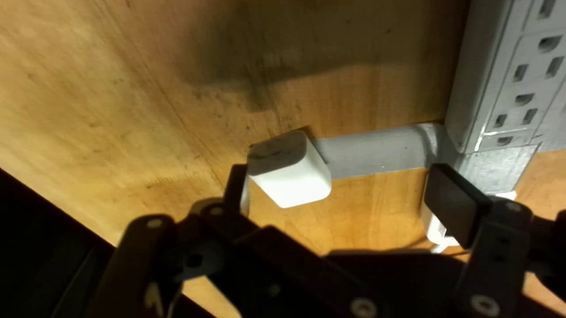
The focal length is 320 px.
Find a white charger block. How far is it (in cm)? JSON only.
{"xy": [288, 169], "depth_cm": 19.1}
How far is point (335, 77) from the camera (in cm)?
17.4
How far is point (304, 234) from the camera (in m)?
0.314
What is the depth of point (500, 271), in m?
0.076
